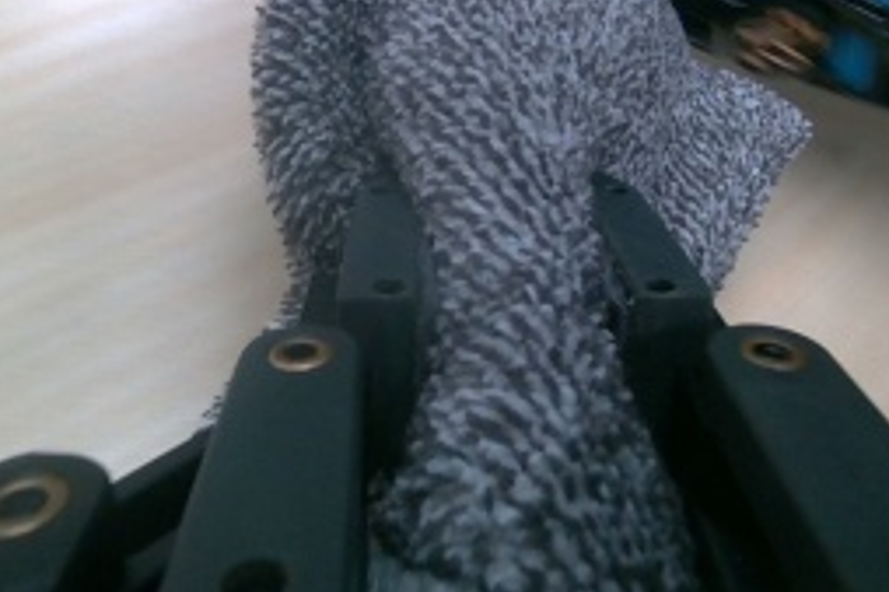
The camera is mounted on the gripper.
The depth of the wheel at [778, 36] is 17.0 cm.
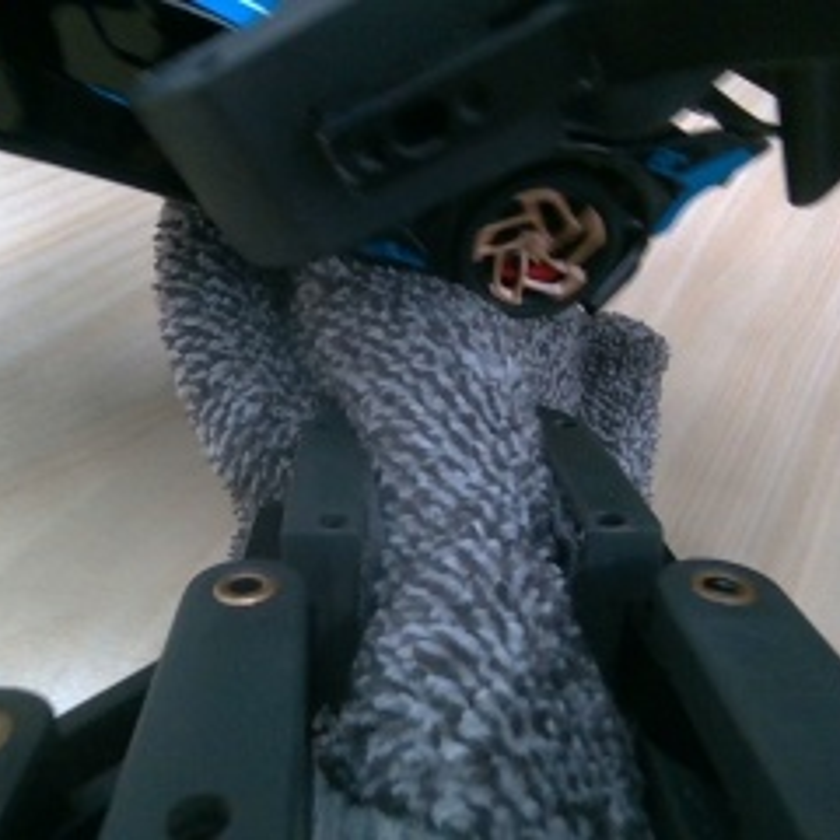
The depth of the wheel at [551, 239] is 9.6 cm.
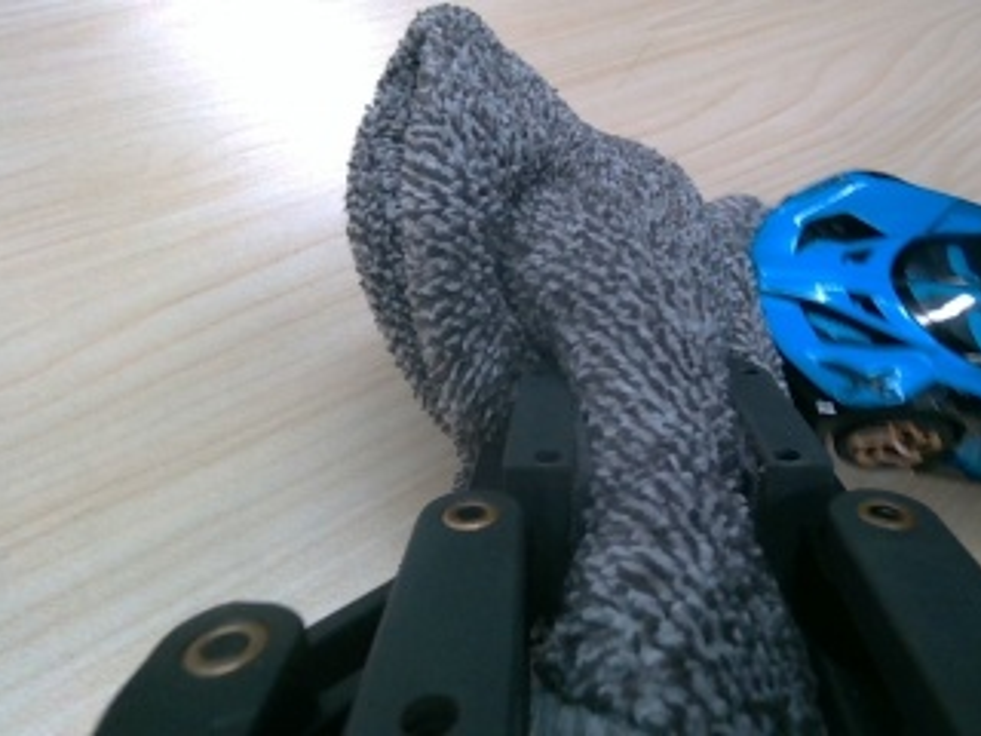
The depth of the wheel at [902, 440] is 13.0 cm.
